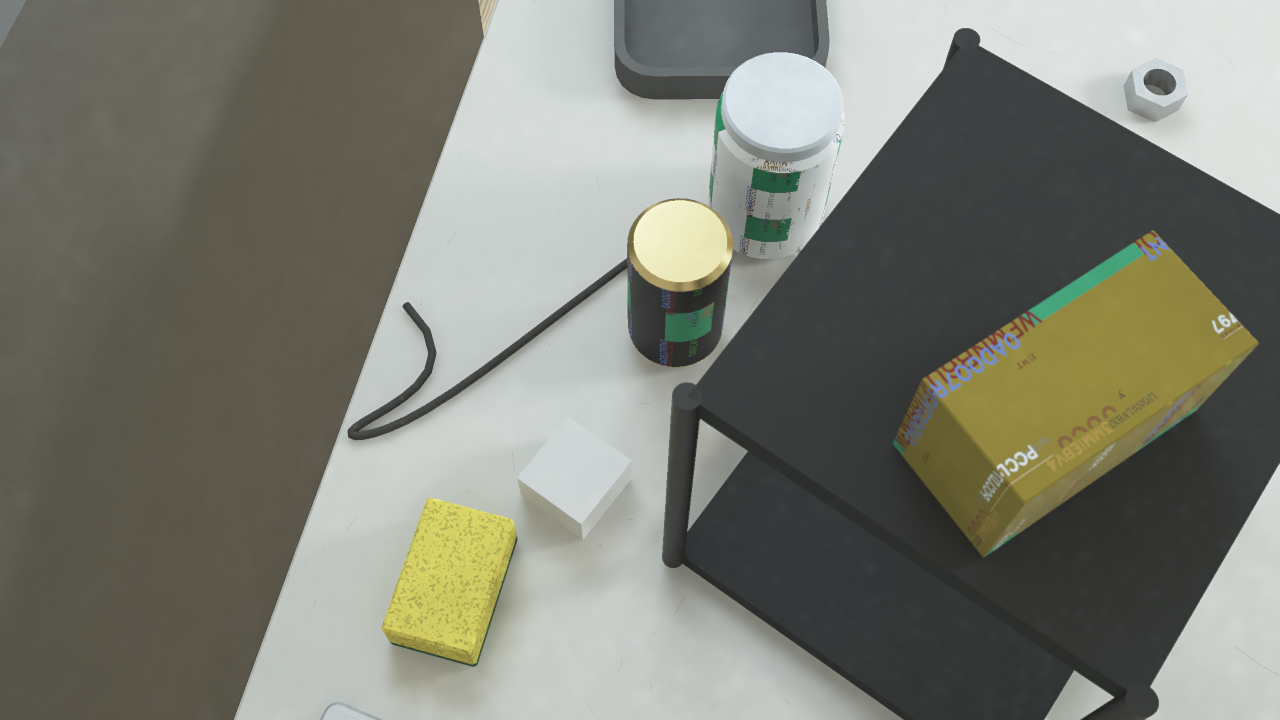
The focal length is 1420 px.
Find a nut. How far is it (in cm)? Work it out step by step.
Position in the image: (1159, 79)
Edge pixels: (1128, 77), (1182, 102)
Size in the image = √((1182 − 1128)² + (102 − 77)²) = 60 px
True size ≈ 4.3 cm
Distance from the camera = focal length × true size ÷ size in the image = 1420 × 4.3 ÷ 60 = 101.8 cm
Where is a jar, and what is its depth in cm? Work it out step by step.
Position in the image: (775, 152)
Edge pixels: (713, 145), (834, 165)
Size in the image = √((834 − 713)² + (165 − 145)²) = 123 px
True size ≈ 8.0 cm
Distance from the camera = focal length × true size ÷ size in the image = 1420 × 8.0 ÷ 123 = 92.4 cm
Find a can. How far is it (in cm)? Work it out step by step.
Position in the image: (678, 281)
Edge pixels: (627, 282), (728, 282)
Size in the image = 728 − 627 = 101 px
True size ≈ 6.3 cm
Distance from the camera = focal length × true size ÷ size in the image = 1420 × 6.3 ÷ 101 = 88.6 cm
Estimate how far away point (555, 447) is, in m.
0.916
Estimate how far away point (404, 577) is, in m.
0.876
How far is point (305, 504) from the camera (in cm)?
164.7
